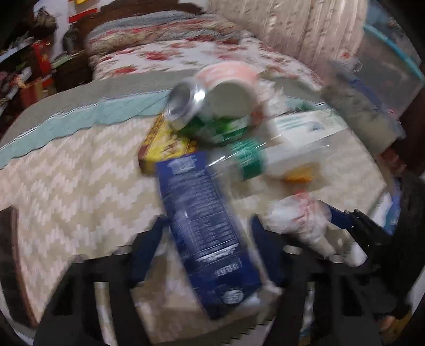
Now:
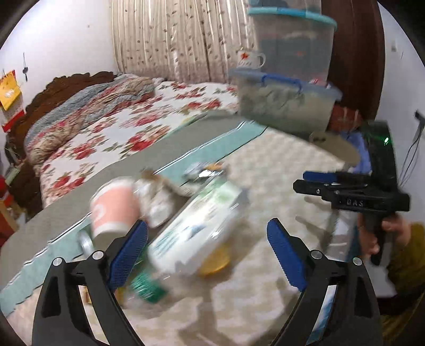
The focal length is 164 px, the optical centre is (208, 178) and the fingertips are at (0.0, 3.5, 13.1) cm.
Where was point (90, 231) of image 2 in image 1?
[207, 84]
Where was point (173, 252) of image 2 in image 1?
[295, 131]
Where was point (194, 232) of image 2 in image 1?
[315, 127]
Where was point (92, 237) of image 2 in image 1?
[209, 89]
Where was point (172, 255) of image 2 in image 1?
[294, 134]
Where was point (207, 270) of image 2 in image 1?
[294, 175]
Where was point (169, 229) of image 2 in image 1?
[292, 116]
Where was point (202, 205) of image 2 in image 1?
[322, 116]
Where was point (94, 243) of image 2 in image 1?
[207, 95]
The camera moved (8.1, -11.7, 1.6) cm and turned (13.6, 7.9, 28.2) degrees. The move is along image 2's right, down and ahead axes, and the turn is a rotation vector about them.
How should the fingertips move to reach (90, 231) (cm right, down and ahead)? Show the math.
Same point in image 1: (207, 84)
Lens distortion: too large to triangulate
Depth ≈ 16.0 cm
Right of the camera ≈ -15.0 cm
Down from the camera ≈ 6.8 cm
From the fingertips = (right, down, depth) − fingertips = (-15.0, 6.8, 16.0) − (0.0, 3.5, 13.1) = (-15.0, 3.3, 2.9) cm
Is that point where the fingertips would close? no
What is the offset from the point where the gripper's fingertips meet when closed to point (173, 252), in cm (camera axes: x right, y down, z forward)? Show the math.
Same point in image 1: (295, 131)
Lens distortion: too large to triangulate
Depth ≈ 15.1 cm
Right of the camera ≈ -3.6 cm
Down from the camera ≈ 7.5 cm
From the fingertips = (right, down, depth) − fingertips = (-3.6, 7.5, 15.1) − (0.0, 3.5, 13.1) = (-3.6, 4.0, 2.0) cm
Is that point where the fingertips would close? no
